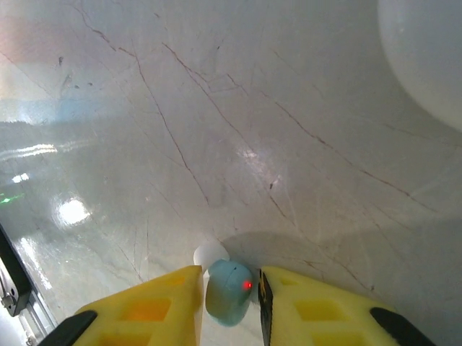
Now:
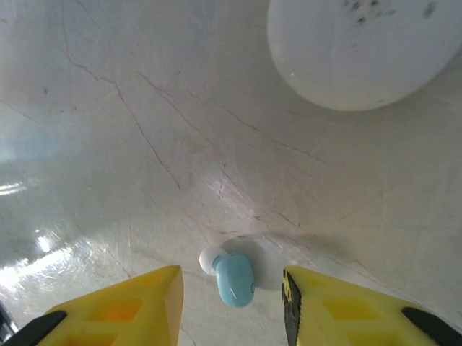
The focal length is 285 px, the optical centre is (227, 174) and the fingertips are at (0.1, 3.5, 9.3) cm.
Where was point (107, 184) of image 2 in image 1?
[124, 180]
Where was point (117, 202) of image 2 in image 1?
[134, 202]
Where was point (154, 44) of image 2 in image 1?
[186, 3]
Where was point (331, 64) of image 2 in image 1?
out of view
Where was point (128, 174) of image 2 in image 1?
[147, 173]
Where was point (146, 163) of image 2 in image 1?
[169, 165]
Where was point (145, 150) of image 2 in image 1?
[168, 148]
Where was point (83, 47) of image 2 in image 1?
[99, 5]
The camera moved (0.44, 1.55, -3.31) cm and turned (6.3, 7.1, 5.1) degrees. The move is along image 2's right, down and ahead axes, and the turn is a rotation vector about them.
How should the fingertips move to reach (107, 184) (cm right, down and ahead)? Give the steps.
In image 1: (124, 180)
Lens distortion: small
Corrected for the turn = (124, 180) rotated by (-6.3, -7.1, -5.1) degrees = (83, 224)
Parallax in y = 224 - 184 = 40 px
Pixels from centre = 224 - 174 = 50 px
Depth = (focal length · move down - pixels from centre · move ahead) / parallax = (285 · 1.55 - 50 · (-3.31)) / 40 = (441.75 - (-165.5)) / 40 = 607.25 / 40 = 15.2 cm
Right of the camera = (x - centre x) · depth / focal length = (107 - 227) · 15.2 / 285 = -6.4 cm
Down from the camera = (y - centre y) · depth / focal length = (184 - 174) · 15.2 / 285 = 0.5 cm
From the fingertips = (right, down, depth) - fingertips = (-6.4, 0.5, 15.2) - (0.1, 3.5, 9.3) = (-6.5, -3.0, 5.9) cm
Between the fingers? no
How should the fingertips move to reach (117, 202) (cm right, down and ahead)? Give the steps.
In image 1: (134, 202)
Lens distortion: small
Corrected for the turn = (134, 202) rotated by (-6.3, -7.1, -5.1) degrees = (95, 247)
Parallax in y = 247 - 202 = 45 px
Pixels from centre = 247 - 174 = 73 px
Depth = (focal length · move down - pixels from centre · move ahead) / parallax = (285 · 1.55 - 73 · (-3.31)) / 45 = (441.75 - (-241.63)) / 45 = 683.38 / 45 = 15.2 cm
Right of the camera = (x - centre x) · depth / focal length = (117 - 227) · 15.2 / 285 = -5.9 cm
Down from the camera = (y - centre y) · depth / focal length = (202 - 174) · 15.2 / 285 = 1.5 cm
From the fingertips = (right, down, depth) - fingertips = (-5.9, 1.5, 15.2) - (0.1, 3.5, 9.3) = (-6.0, -2.0, 5.9) cm
Between the fingers? no
